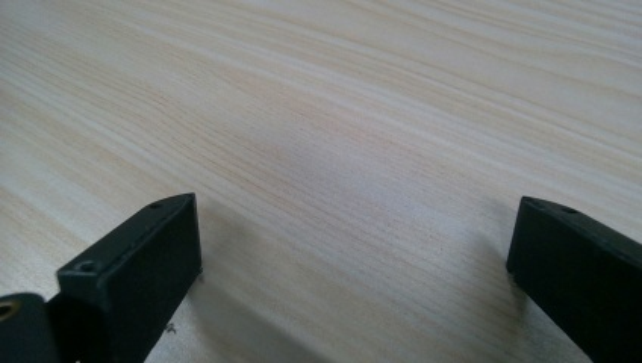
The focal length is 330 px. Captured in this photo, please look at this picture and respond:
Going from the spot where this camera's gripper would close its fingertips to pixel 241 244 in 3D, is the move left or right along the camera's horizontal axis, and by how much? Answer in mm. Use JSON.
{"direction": "left", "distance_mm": 34}

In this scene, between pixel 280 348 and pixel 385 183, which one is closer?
pixel 280 348

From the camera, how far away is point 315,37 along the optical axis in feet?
0.479

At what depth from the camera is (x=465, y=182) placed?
0.115 metres

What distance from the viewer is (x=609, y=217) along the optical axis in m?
0.109

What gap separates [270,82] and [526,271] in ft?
0.358

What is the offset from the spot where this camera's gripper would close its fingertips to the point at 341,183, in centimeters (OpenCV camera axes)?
(-0.2, -0.6, 0.2)

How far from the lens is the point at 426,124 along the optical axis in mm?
125

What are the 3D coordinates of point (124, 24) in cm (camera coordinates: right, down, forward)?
(-9.0, -7.2, 15.0)

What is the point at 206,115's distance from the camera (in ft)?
0.418

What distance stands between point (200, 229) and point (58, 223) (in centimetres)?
4.8

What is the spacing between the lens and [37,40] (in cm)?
14.6

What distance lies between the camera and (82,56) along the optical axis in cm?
14.2

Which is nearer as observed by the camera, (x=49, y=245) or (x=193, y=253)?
(x=193, y=253)

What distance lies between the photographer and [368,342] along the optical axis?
0.093m

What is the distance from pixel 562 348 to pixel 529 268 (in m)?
0.033

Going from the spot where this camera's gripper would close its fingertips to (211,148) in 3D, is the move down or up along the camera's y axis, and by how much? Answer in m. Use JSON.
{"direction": "up", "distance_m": 0.018}

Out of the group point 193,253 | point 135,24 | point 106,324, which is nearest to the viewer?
point 106,324

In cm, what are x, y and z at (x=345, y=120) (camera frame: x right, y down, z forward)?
(1.0, -2.3, 12.6)

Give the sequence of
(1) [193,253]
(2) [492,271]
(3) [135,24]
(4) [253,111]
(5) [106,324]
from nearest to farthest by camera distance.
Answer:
(5) [106,324]
(1) [193,253]
(2) [492,271]
(4) [253,111]
(3) [135,24]

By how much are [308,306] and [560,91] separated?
129 millimetres

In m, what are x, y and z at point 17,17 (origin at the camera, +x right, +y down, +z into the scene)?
(-0.141, -0.076, 0.153)

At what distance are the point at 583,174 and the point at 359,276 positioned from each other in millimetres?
88

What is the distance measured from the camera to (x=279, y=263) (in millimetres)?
103

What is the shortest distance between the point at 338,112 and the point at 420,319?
7.8 centimetres

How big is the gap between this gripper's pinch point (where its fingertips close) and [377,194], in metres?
0.011
